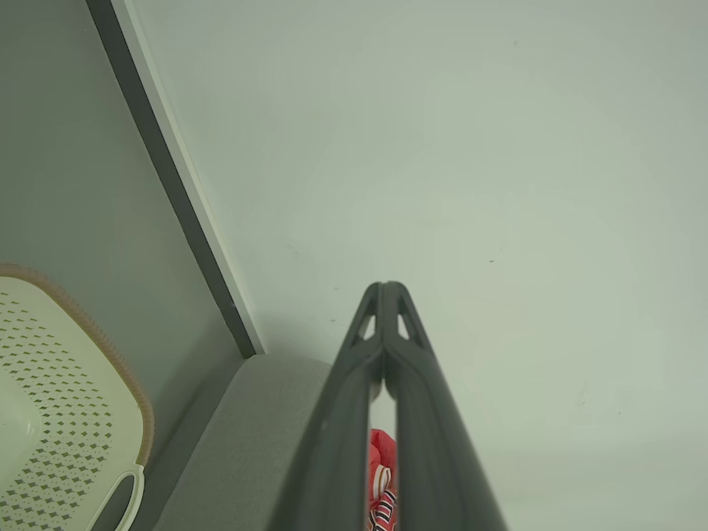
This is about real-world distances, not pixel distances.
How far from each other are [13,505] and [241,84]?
0.61 metres

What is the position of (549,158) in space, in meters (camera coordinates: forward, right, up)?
(0.538, 0.307, 0.169)

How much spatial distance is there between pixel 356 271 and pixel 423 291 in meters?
0.14

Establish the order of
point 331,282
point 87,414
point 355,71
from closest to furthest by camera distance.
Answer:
1. point 87,414
2. point 355,71
3. point 331,282

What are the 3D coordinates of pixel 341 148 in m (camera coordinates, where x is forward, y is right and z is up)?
(0.582, -0.017, 0.188)

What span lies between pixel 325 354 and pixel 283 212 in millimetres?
346

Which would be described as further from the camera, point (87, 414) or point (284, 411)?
point (284, 411)

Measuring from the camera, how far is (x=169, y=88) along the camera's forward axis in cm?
56.5

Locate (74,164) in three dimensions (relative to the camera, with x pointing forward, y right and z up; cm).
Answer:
(52.9, -39.8, 14.5)

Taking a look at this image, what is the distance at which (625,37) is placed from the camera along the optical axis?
1.459 feet

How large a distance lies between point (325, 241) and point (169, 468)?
48.4cm

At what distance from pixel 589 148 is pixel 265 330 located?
27.31 inches

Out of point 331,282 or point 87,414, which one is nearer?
point 87,414

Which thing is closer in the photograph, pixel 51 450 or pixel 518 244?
pixel 51 450

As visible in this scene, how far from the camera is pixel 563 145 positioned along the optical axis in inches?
20.67

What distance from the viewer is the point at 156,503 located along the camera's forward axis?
55.9 cm

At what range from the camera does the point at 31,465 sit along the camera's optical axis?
42.2 centimetres

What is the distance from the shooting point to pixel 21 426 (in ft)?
1.37

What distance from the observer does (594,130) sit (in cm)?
50.1

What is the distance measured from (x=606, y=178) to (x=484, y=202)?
18.3 centimetres

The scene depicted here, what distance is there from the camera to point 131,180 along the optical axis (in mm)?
625

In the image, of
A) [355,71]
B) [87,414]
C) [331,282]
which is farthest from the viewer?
[331,282]

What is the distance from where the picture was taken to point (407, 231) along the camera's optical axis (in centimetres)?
64.0
